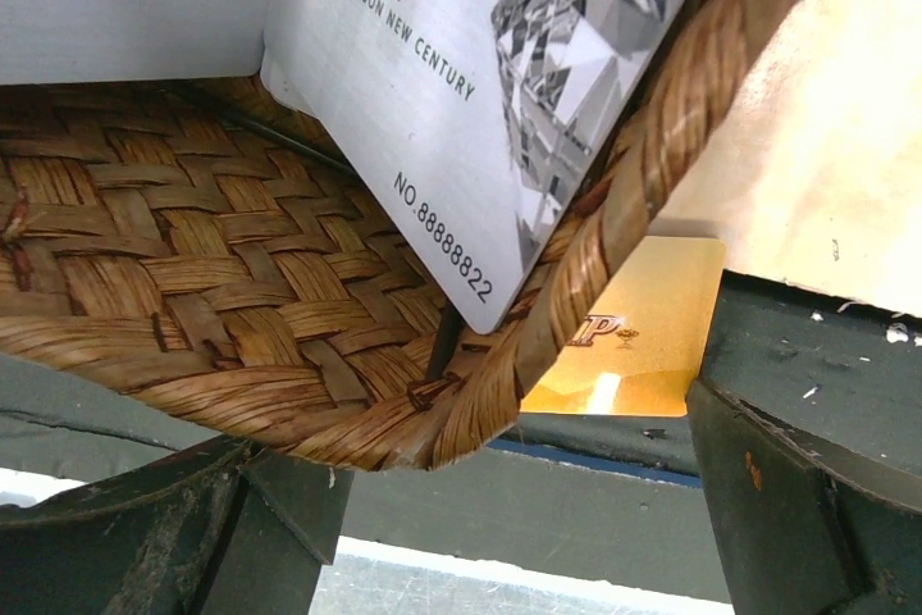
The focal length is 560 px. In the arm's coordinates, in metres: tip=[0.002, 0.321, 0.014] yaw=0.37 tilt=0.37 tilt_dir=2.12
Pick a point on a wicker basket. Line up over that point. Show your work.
Wicker basket: pixel (214, 282)
Going straight down, the gripper lands at: (522, 387)
Gap right in the image ≈ -0.037 m
Gap up in the image ≈ 0.056 m
Image right, in the arm's axes = (cos(yaw), sin(yaw)) = (cos(0.37), sin(0.37)) = (0.932, 0.362)
Image up, in the arm's axes = (-sin(yaw), cos(yaw)) = (-0.362, 0.932)
Move = gap right × image right + gap up × image up = -0.037 × (0.932, 0.362) + 0.056 × (-0.362, 0.932) = (-0.055, 0.039) m
New position = tip + move = (0.002, 0.321) + (-0.055, 0.039) = (-0.053, 0.360) m
Length of the move = √((-0.055)² + 0.039²) = 0.067 m
Already lined up (within 0.02 m)? 0.067 ≥ 0.02, so no
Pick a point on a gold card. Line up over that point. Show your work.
Gold card: pixel (625, 370)
Going straight down, the gripper lands at: (522, 387)
Gap right in the image ≈ 0.027 m
Gap up in the image ≈ 0.008 m
Image right, in the arm's axes = (cos(yaw), sin(yaw)) = (cos(0.37), sin(0.37)) = (0.932, 0.362)
Image up, in the arm's axes = (-sin(yaw), cos(yaw)) = (-0.362, 0.932)
Move = gap right × image right + gap up × image up = 0.027 × (0.932, 0.362) + 0.008 × (-0.362, 0.932) = (0.022, 0.017) m
New position = tip + move = (0.002, 0.321) + (0.022, 0.017) = (0.024, 0.338) m
Length of the move = √(0.022² + 0.017²) = 0.028 m
Already lined up (within 0.02 m)? 0.028 ≥ 0.02, so no
